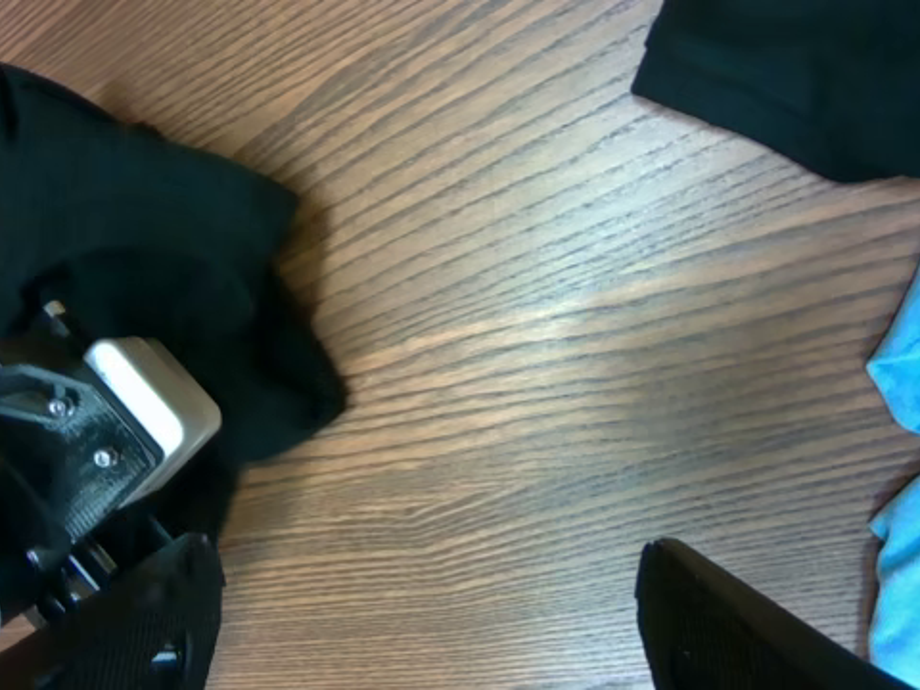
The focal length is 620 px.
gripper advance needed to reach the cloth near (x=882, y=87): 12 cm
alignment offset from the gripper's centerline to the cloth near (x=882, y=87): right: 13 cm, then up: 6 cm
